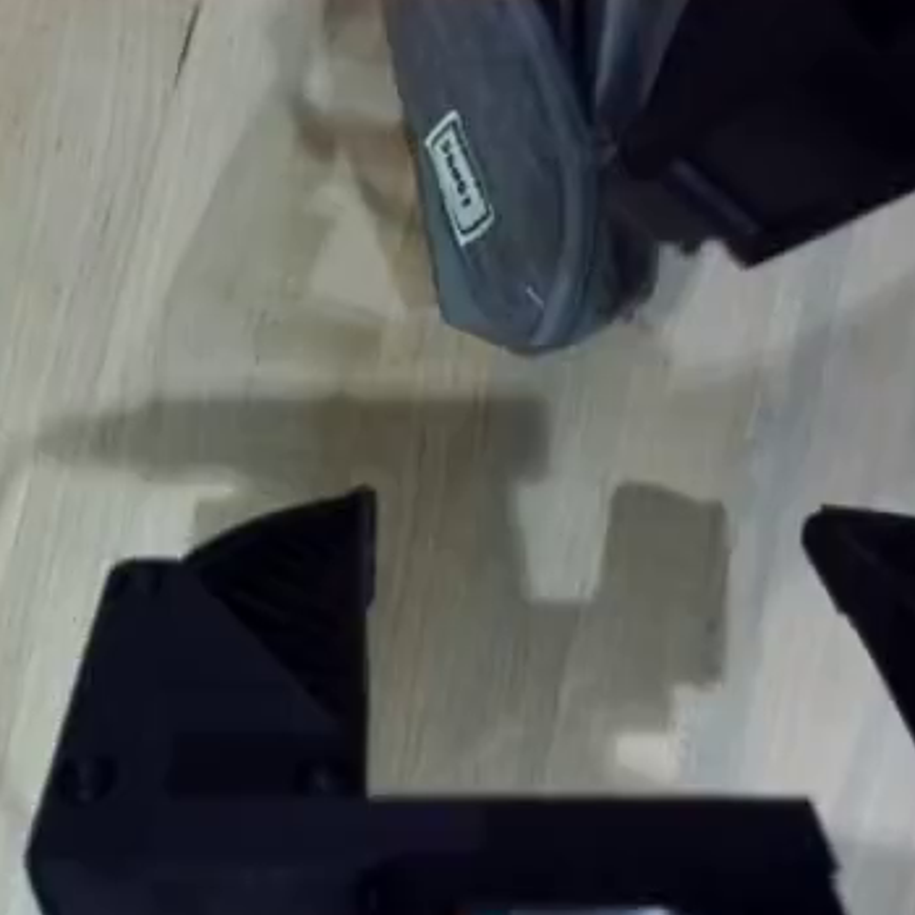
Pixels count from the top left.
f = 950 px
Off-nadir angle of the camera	9°
